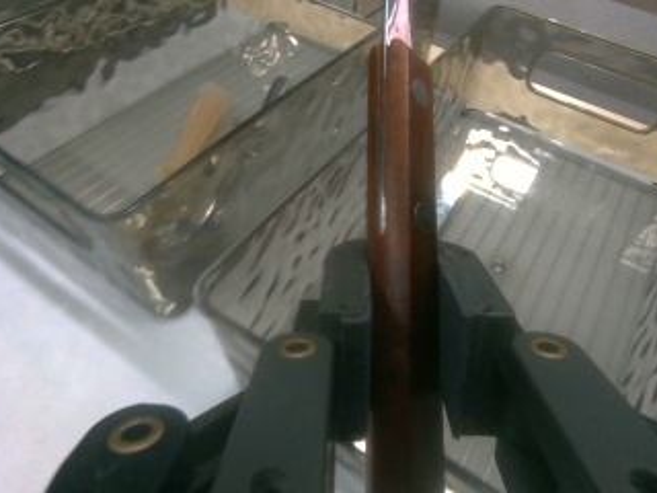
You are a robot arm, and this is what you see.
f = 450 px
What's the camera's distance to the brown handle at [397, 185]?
Roughly 3.2 in
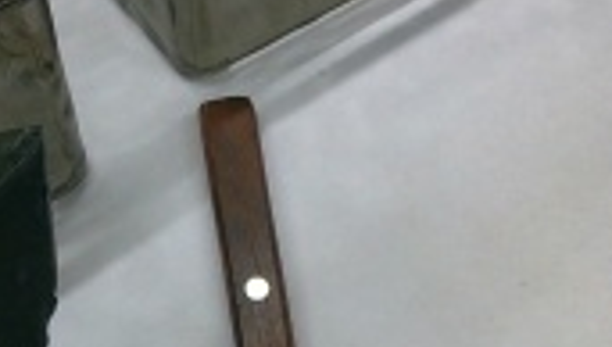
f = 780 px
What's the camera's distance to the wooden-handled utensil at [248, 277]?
Roughly 7.7 in
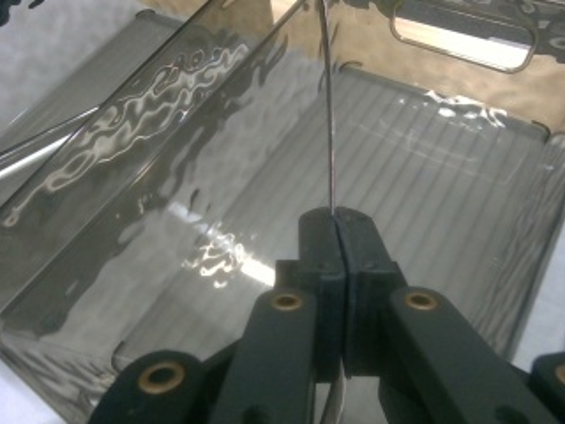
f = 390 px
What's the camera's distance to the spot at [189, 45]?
Roughly 8.6 in
